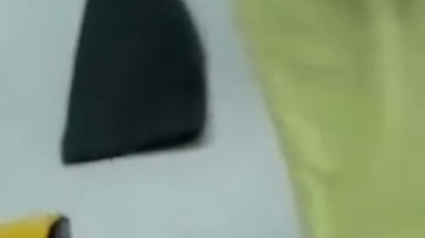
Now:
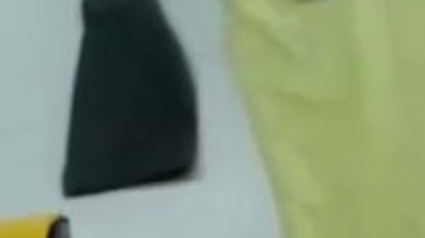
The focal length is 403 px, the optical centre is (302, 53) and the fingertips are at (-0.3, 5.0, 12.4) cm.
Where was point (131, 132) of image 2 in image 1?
[136, 98]
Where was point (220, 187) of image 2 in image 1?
[229, 153]
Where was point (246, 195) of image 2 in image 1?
[257, 160]
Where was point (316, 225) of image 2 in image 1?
[329, 193]
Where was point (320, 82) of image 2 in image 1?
[330, 51]
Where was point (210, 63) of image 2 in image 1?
[219, 30]
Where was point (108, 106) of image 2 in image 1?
[113, 72]
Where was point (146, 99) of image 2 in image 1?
[153, 65]
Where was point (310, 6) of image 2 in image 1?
out of view
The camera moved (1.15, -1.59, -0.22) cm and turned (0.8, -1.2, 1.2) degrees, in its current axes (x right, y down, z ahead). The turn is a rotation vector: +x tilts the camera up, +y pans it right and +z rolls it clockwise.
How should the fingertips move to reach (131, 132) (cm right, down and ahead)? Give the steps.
In image 1: (136, 98)
Lens distortion: too large to triangulate
Depth by eye: about 22.0 cm
Right of the camera: about -10.1 cm
Down from the camera: about 4.6 cm
Offset = (right, down, depth) - fingertips = (-10.1, 4.6, 22.0) - (-0.3, 5.0, 12.4) = (-9.8, -0.4, 9.6) cm
Between the fingers? no
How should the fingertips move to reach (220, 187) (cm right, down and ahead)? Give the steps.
In image 1: (229, 153)
Lens distortion: too large to triangulate
Depth by eye: about 19.9 cm
Right of the camera: about -4.3 cm
Down from the camera: about 7.0 cm
Offset = (right, down, depth) - fingertips = (-4.3, 7.0, 19.9) - (-0.3, 5.0, 12.4) = (-4.0, 2.0, 7.5) cm
Between the fingers? no
